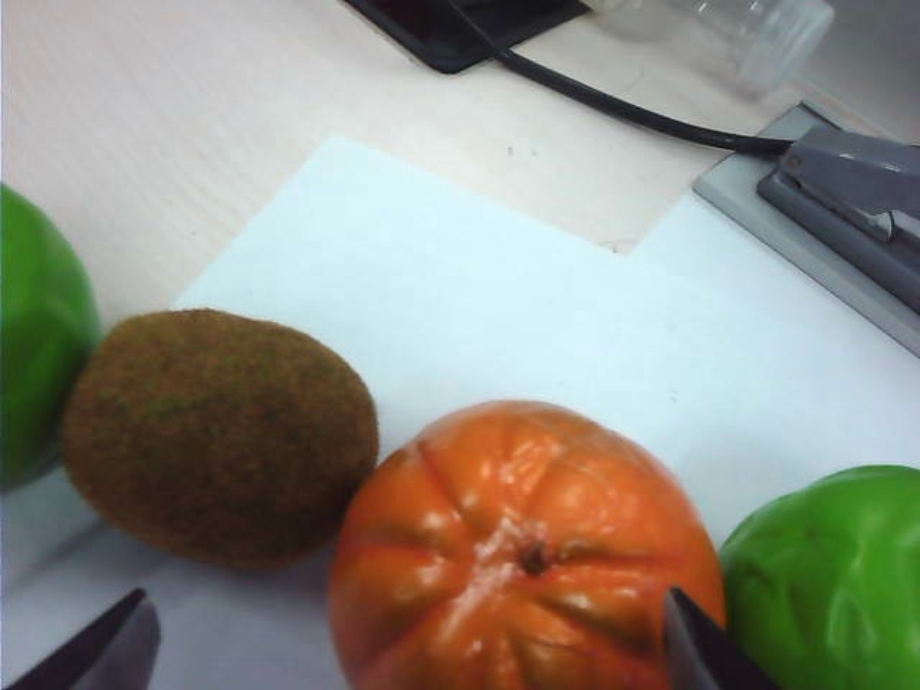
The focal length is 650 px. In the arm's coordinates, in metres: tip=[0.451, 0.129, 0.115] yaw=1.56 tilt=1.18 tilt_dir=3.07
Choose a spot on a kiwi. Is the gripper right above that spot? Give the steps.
Kiwi: at (219, 431)
Where the gripper would land: (400, 623)
Offset right in the image ≈ -0.040 m
Offset up in the image ≈ 0.039 m
Image right, in the arm's axes = (cos(yaw), sin(yaw)) = (cos(1.56), sin(1.56)) = (0.011, 1.000)
Image up, in the arm's axes = (-sin(yaw), cos(yaw)) = (-1.000, 0.011)
Move = offset right × image right + offset up × image up = -0.040 × (0.011, 1.000) + 0.039 × (-1.000, 0.011) = (-0.039, -0.040) m
Goal = tip + move = (0.451, 0.129) + (-0.039, -0.040) = (0.412, 0.089) m
Distance to move = √((-0.039)² + (-0.040)²) = 0.056 m
Lined up (within 0.02 m)? 0.056 ≥ 0.02, so no
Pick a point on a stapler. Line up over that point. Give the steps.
Stapler: at (848, 186)
Where the gripper would land: (400, 623)
Offset right in the image ≈ 0.156 m
Offset up in the image ≈ 0.170 m
Image right, in the arm's axes = (cos(yaw), sin(yaw)) = (cos(1.56), sin(1.56)) = (0.011, 1.000)
Image up, in the arm's axes = (-sin(yaw), cos(yaw)) = (-1.000, 0.011)
Move = offset right × image right + offset up × image up = 0.156 × (0.011, 1.000) + 0.170 × (-1.000, 0.011) = (-0.168, 0.158) m
Goal = tip + move = (0.451, 0.129) + (-0.168, 0.158) = (0.283, 0.287) m
Distance to move = √((-0.168)² + 0.158²) = 0.231 m
Lined up to begin with (within 0.02 m)? 0.231 ≥ 0.02, so no
